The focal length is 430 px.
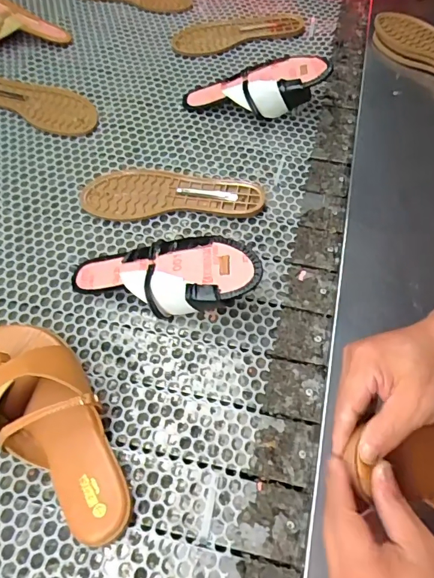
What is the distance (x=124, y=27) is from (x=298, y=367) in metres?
0.756

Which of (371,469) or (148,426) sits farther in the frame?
(148,426)

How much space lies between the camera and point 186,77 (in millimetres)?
765

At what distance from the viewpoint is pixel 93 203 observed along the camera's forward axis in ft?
2.042

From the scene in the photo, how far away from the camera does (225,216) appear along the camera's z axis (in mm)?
605

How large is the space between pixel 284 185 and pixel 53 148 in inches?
14.57

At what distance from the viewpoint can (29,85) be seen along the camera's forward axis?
0.750 meters

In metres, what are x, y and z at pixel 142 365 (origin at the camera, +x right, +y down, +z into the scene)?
(-0.087, 0.089, 0.516)

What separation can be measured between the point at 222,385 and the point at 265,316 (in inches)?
3.93

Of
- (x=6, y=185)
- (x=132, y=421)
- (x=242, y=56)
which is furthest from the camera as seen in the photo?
(x=242, y=56)

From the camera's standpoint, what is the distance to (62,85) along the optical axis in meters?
0.770

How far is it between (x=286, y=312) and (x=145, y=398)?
195 millimetres

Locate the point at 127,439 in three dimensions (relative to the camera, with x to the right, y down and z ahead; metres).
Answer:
(-0.095, 0.162, 0.480)

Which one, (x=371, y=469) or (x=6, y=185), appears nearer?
(x=371, y=469)

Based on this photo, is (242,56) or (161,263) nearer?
(161,263)

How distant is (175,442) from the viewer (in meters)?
0.473

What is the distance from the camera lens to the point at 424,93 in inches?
26.93

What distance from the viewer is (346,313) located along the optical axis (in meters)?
0.516

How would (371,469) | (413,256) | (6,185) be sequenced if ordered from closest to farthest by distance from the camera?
(371,469), (413,256), (6,185)

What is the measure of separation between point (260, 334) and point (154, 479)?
0.634 ft

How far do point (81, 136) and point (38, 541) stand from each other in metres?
0.551

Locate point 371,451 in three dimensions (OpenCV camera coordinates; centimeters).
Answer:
(11.1, 11.6, 30.7)

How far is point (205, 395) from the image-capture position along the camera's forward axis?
49.6 centimetres
